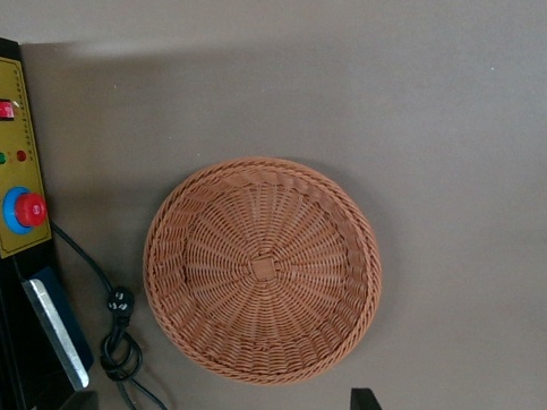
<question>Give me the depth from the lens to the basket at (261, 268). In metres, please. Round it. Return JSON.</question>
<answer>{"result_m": 0.58}</answer>
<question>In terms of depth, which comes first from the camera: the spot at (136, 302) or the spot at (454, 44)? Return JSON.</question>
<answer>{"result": "spot at (454, 44)"}</answer>
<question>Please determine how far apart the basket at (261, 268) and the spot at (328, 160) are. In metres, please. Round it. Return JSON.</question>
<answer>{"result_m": 0.17}</answer>
